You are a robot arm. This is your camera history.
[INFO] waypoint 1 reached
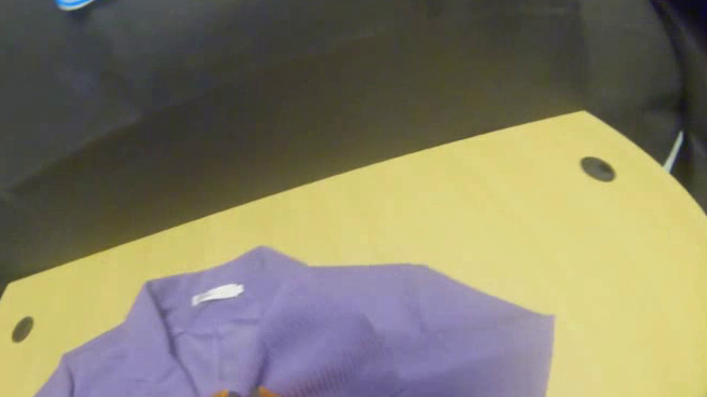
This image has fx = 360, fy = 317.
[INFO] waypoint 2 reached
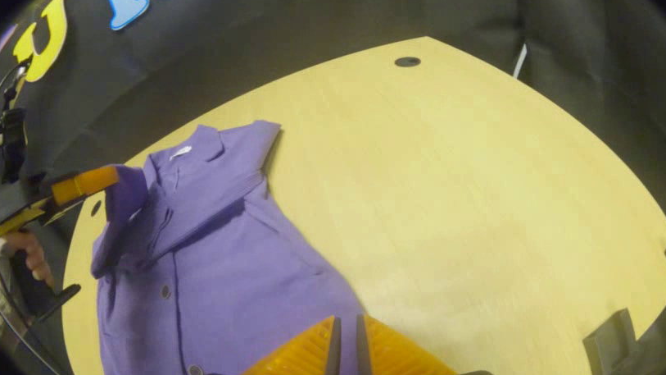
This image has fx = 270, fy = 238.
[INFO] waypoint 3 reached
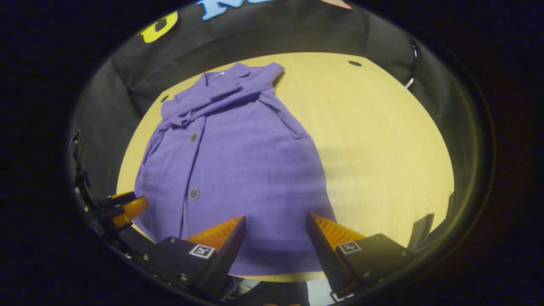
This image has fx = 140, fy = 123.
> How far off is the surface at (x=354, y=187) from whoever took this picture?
Looks like 16.4 cm.
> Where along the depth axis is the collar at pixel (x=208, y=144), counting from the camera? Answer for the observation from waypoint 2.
Maybe 45.5 cm.
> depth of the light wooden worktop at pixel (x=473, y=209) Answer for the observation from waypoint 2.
It's 24.4 cm away.
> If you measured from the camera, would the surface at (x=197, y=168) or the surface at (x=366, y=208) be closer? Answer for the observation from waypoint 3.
The surface at (x=366, y=208) is closest.
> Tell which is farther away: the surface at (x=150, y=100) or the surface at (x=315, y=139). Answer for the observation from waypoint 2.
The surface at (x=150, y=100) is deeper.
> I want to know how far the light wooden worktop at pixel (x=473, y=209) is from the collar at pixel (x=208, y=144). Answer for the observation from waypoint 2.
I'd say 45.4 cm.
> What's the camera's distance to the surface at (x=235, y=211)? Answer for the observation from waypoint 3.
Around 17.3 cm.
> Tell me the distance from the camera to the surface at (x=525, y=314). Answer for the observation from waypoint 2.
That's 15.7 cm.
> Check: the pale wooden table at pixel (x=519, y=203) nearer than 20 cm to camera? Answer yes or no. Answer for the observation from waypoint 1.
no
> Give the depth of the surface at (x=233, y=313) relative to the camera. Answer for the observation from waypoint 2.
23.2 cm.
